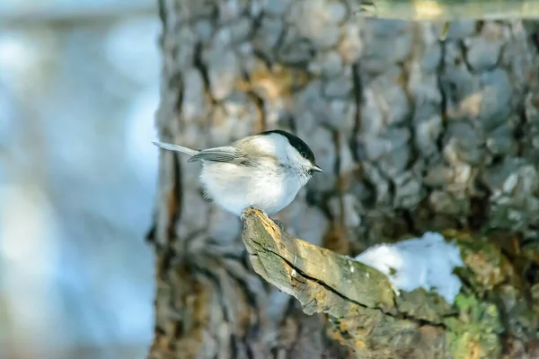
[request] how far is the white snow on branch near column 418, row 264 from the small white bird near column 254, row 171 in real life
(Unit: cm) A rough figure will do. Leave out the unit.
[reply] 13
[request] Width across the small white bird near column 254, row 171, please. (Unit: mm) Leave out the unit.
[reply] 50
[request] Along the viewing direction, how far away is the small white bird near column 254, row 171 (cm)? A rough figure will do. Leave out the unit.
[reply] 74
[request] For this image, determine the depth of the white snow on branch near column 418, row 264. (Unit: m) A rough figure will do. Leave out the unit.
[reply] 0.72
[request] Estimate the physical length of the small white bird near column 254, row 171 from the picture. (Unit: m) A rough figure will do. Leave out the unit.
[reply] 0.12
